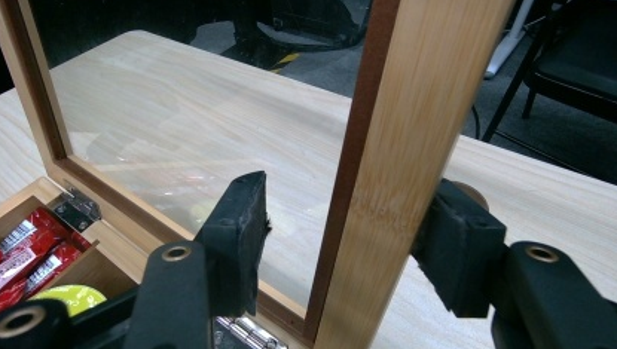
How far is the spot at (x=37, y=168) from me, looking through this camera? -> The depth is 32.6cm.
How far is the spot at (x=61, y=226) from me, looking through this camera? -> The depth is 20.9cm.
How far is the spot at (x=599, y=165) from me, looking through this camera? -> The depth is 107.5cm.
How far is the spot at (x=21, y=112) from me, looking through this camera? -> The depth is 39.0cm.
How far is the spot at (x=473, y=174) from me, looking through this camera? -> The depth is 28.7cm.
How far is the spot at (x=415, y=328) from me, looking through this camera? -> The depth is 20.7cm.
